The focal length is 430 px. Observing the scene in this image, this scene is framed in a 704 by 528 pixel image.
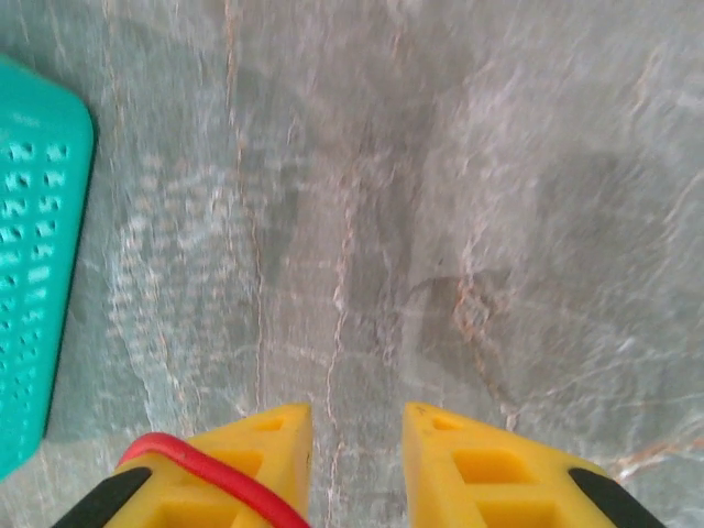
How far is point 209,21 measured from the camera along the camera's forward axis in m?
0.145

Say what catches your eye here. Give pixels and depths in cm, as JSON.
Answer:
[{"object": "desk", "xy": [440, 220], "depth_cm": 11.7}]

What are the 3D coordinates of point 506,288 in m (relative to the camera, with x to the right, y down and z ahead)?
(0.039, 0.007, 0.111)

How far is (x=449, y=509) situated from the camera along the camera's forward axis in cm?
5.5

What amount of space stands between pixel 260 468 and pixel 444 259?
2.88 inches

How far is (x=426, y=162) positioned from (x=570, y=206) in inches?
1.49

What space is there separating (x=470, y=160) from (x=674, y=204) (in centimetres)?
4.6

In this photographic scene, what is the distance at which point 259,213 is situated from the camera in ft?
0.476

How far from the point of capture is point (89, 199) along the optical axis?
0.613ft

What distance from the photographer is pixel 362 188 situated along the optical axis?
0.127m

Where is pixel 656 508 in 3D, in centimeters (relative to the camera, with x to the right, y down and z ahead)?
(7.1, 5.9, 10.2)

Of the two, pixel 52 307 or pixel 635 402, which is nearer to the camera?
pixel 635 402

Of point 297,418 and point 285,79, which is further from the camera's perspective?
point 285,79

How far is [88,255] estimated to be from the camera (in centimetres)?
19.3

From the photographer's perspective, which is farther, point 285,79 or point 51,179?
point 51,179

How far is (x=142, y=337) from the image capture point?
0.599ft

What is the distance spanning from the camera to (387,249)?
12.5cm

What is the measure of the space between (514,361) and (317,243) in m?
0.067
